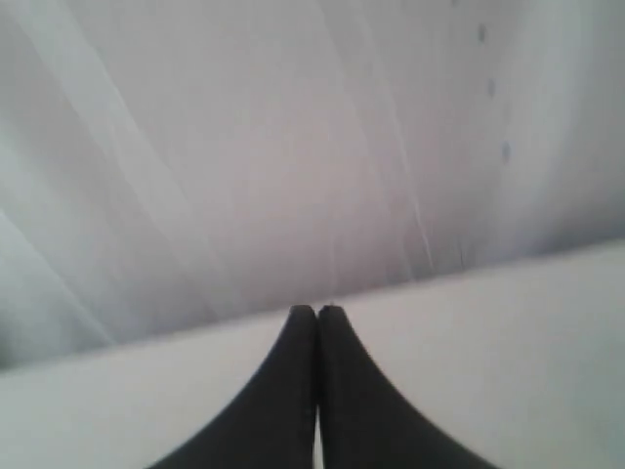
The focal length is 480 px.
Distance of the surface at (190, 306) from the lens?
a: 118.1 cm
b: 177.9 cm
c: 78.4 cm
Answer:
c
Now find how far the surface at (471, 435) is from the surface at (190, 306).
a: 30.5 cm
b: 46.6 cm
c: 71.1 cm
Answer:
b
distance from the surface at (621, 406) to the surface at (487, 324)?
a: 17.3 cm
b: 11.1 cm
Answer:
a
